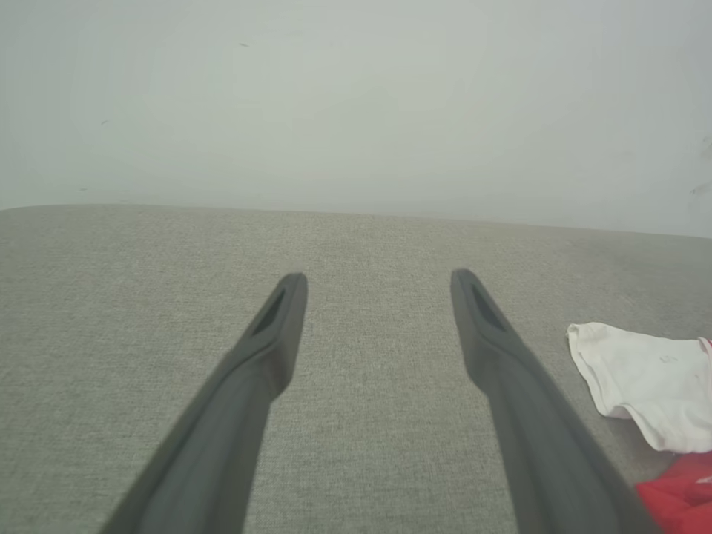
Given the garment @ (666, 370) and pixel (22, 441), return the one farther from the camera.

garment @ (666, 370)

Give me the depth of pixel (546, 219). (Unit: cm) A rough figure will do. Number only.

67

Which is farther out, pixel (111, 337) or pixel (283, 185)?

pixel (283, 185)

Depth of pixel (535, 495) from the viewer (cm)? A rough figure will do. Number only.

5

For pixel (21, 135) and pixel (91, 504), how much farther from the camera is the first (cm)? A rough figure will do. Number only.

38

